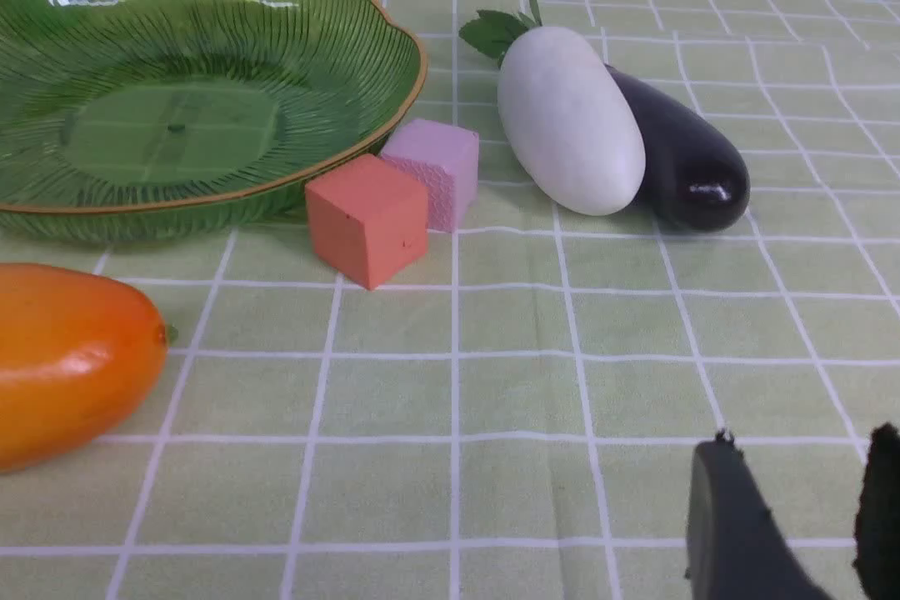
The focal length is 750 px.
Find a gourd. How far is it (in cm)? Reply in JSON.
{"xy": [63, 332], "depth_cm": 22.1}
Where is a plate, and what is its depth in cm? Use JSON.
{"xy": [160, 111], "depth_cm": 40.1}
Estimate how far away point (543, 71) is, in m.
0.352
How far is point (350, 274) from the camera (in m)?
0.316
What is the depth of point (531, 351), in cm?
29.5
